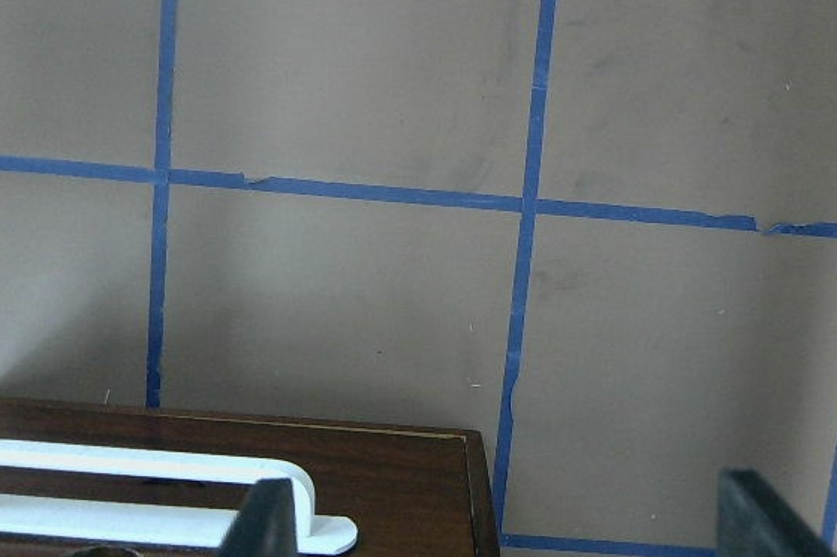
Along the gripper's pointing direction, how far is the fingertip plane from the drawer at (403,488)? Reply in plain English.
That'd be 0.224 m.
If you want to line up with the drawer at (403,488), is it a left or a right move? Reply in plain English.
My answer: left.
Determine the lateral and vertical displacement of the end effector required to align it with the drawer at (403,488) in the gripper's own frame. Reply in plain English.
The gripper should go 0.039 m to the left and 0.107 m down.
